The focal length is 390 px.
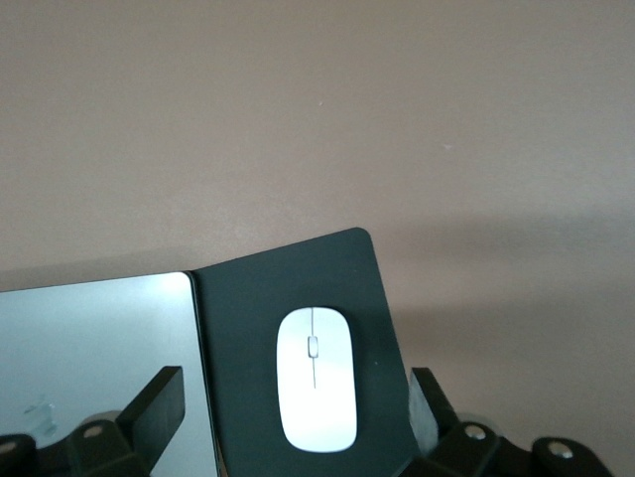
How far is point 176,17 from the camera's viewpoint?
0.314 m

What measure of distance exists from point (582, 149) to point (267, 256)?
24.9 cm

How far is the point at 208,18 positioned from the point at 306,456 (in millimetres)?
362

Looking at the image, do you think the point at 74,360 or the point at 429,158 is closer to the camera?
the point at 429,158

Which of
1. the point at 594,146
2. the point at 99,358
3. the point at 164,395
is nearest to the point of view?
the point at 164,395

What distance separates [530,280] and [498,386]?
8.3cm

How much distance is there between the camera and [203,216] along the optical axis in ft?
1.029

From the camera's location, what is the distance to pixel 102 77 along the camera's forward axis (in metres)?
0.322

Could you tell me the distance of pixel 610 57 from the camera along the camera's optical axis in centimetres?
27.6

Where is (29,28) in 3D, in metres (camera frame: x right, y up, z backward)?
(-0.251, 0.184, -0.329)

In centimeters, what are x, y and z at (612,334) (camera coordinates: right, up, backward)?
(21.4, -6.7, -28.0)

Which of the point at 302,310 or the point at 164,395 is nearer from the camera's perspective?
the point at 164,395

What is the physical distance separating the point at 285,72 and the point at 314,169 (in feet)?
0.266

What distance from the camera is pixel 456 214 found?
0.291 metres

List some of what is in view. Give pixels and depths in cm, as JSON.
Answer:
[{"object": "mouse", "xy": [315, 379], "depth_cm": 28.5}]

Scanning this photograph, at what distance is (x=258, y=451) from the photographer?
0.311 meters

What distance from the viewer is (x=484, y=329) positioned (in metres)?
0.290

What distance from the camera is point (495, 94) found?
0.938 feet
